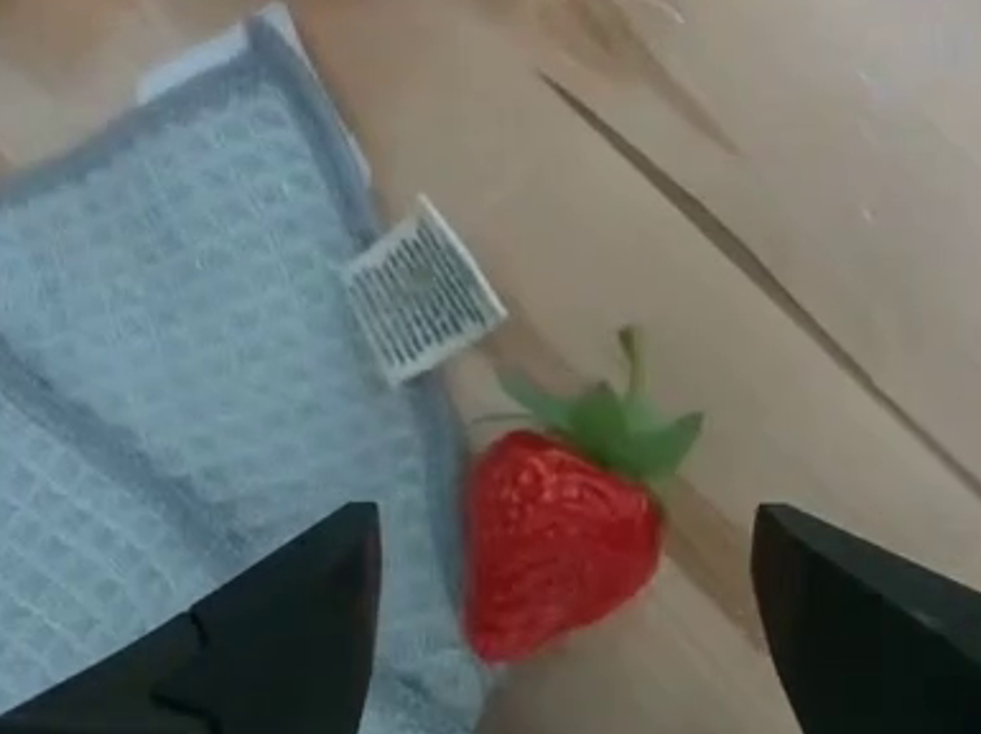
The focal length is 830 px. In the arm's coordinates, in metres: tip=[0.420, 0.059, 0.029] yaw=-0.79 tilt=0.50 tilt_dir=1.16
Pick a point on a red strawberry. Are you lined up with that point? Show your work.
Red strawberry: at (561, 533)
Where the gripper would land: (596, 535)
Offset right in the image ≈ -0.005 m
Offset up in the image ≈ 0.001 m
Image right, in the arm's axes = (cos(yaw), sin(yaw)) = (cos(-0.79), sin(-0.79)) = (0.704, -0.710)
Image up, in the arm's axes = (-sin(yaw), cos(yaw)) = (0.710, 0.704)
Move = offset right · image right + offset up · image up = -0.005 · (0.704, -0.710) + 0.001 · (0.710, 0.704) = (-0.003, 0.004) m
Target = tip + move = (0.420, 0.059) + (-0.003, 0.004) = (0.417, 0.063) m
Length of the move = √((-0.003)² + 0.004²) = 0.005 m
Lined up (within 0.02 m)? 0.005 < 0.02, so yes
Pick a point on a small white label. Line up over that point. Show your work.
Small white label: at (419, 291)
Where the gripper would land: (596, 535)
Offset right in the image ≈ -0.032 m
Offset up in the image ≈ 0.040 m
Image right, in the arm's axes = (cos(yaw), sin(yaw)) = (cos(-0.79), sin(-0.79)) = (0.704, -0.710)
Image up, in the arm's axes = (-sin(yaw), cos(yaw)) = (0.710, 0.704)
Move = offset right · image right + offset up · image up = -0.032 · (0.704, -0.710) + 0.040 · (0.710, 0.704) = (0.006, 0.051) m
Target = tip + move = (0.420, 0.059) + (0.006, 0.051) = (0.426, 0.110) m
Length of the move = √(0.006² + 0.051²) = 0.051 m
Lined up already (within 0.02 m)? 0.051 ≥ 0.02, so no
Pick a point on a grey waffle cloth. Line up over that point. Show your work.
Grey waffle cloth: at (3, 426)
Where the gripper would land: (596, 535)
Offset right in the image ≈ -0.115 m
Offset up in the image ≈ 0.018 m
Image right, in the arm's axes = (cos(yaw), sin(yaw)) = (cos(-0.79), sin(-0.79)) = (0.704, -0.710)
Image up, in the arm's axes = (-sin(yaw), cos(yaw)) = (0.710, 0.704)
Move = offset right · image right + offset up · image up = -0.115 · (0.704, -0.710) + 0.018 · (0.710, 0.704) = (-0.068, 0.094) m
Target = tip + move = (0.420, 0.059) + (-0.068, 0.094) = (0.352, 0.153) m
Length of the move = √((-0.068)² + 0.094²) = 0.116 m
Lined up already (within 0.02 m)? 0.116 ≥ 0.02, so no
